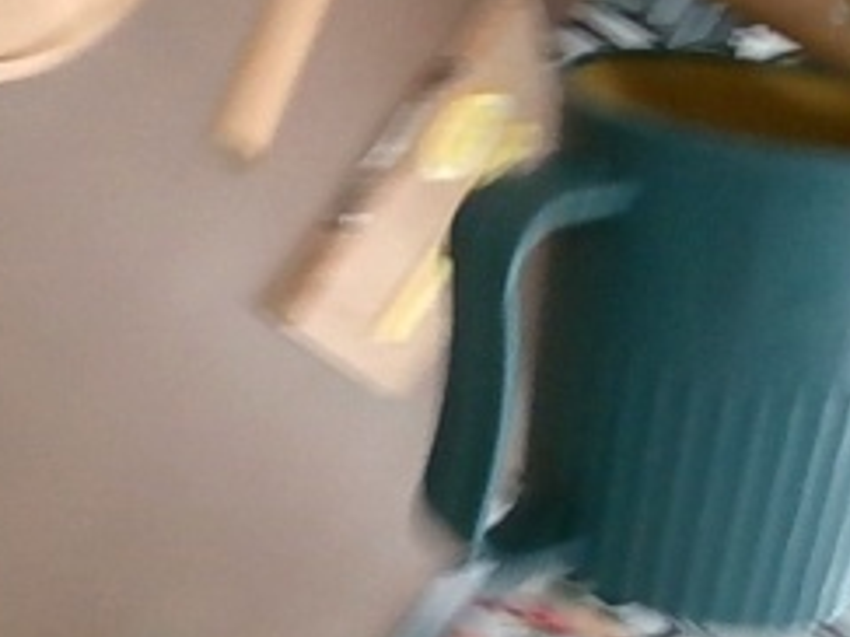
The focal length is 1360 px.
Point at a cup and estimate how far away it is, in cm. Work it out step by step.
Location: (750, 372)
Edge pixels: (599, 593), (770, 59)
Span in pixels = sqrt((770 - 599)^2 + (593 - 59)^2) = 561 px
Actual span: about 10.1 cm
Distance from the camera = focal length * actual span / span in pixels = 1360 * 10.1 / 561 = 24.5 cm
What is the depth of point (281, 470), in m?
0.979
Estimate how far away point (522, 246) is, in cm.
21.4
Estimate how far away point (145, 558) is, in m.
0.827
